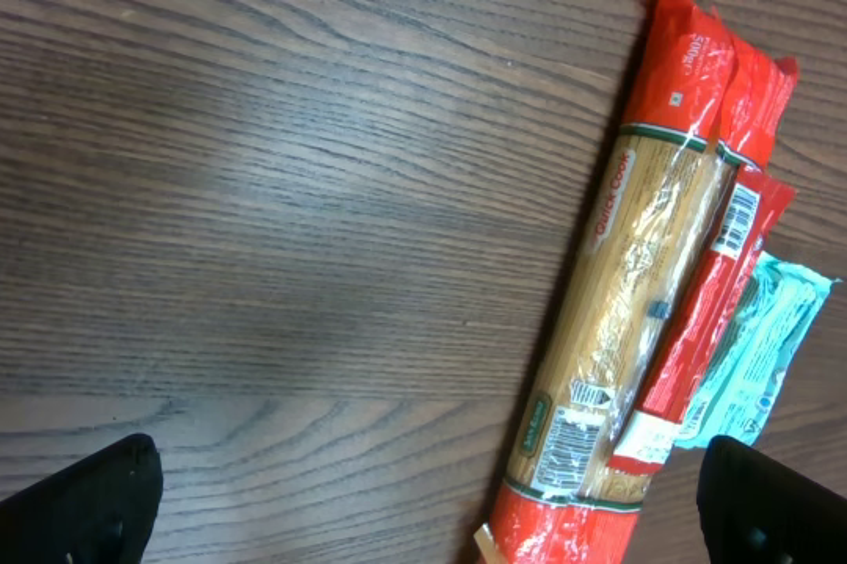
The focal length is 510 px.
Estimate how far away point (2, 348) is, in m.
0.177
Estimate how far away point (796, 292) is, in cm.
28.1
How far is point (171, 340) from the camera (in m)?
0.197
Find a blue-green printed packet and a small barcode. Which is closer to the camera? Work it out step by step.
Blue-green printed packet: pixel (788, 289), depth ≈ 27.7 cm
Small barcode: pixel (739, 218), depth ≈ 23.5 cm
Compare the depths: 23.5 < 27.7
Closer to the camera: small barcode
